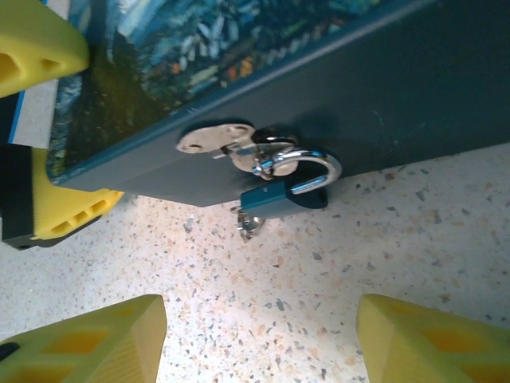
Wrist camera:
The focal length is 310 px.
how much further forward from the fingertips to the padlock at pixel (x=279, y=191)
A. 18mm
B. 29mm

B

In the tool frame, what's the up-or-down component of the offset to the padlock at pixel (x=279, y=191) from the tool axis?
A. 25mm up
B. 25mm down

A

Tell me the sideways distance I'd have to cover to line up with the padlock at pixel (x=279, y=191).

6mm right

